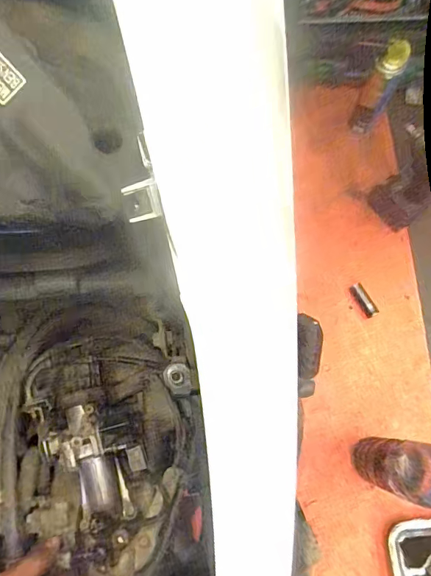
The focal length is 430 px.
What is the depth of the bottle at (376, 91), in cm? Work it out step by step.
Opposite edges: (405, 39), (354, 131)
Actual span ≈ 23.5 cm
Apparent span = √((405 - 354)² + (131 - 39)²) = 105 px
Depth = focal length × actual span / apparent span = 430 × 23.5 / 105 = 96.2 cm
